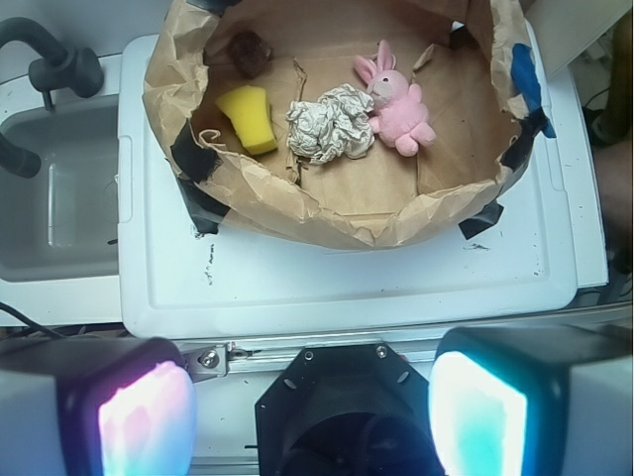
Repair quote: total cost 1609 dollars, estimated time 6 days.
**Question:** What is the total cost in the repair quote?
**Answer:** The total cost in the repair quote is 1609 dollars.

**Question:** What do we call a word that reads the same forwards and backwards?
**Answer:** A word that reads the same in both directions is called a palindrome.

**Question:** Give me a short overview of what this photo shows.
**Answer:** An open brown paper container holds a few small items, including a yellow sponge-like piece, a crumpled wad of paper and a pink plush toy. It rests on a white plastic surface beside a grey sink with a dark faucet. Parts of a dark gripper with glowing, pale-coloured ends are visible along the bottom.

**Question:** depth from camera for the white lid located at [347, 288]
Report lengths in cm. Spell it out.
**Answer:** twenty-eight centimetres

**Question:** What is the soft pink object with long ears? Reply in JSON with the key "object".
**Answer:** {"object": "plush bunny"}

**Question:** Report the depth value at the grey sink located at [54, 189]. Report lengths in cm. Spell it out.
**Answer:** thirty-three centimetres

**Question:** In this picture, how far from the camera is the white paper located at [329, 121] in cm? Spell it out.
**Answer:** twenty-five centimetres

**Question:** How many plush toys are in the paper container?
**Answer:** Just one

